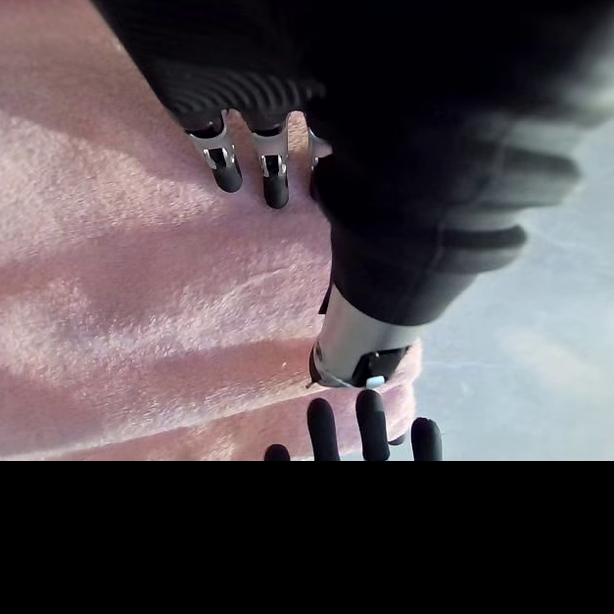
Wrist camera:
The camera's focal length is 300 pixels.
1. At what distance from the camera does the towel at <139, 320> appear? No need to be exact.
7 inches.
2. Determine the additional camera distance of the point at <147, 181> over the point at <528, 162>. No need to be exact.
4 inches.
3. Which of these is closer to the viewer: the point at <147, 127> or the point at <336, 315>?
The point at <336, 315>.
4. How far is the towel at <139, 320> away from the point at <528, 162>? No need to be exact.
8 inches.
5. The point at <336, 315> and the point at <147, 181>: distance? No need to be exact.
5 inches.
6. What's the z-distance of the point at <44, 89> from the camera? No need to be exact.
6 inches.
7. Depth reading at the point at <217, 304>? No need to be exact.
7 inches.
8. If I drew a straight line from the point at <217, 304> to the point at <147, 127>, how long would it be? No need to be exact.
4 inches.
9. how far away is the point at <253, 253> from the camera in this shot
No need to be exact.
7 inches.
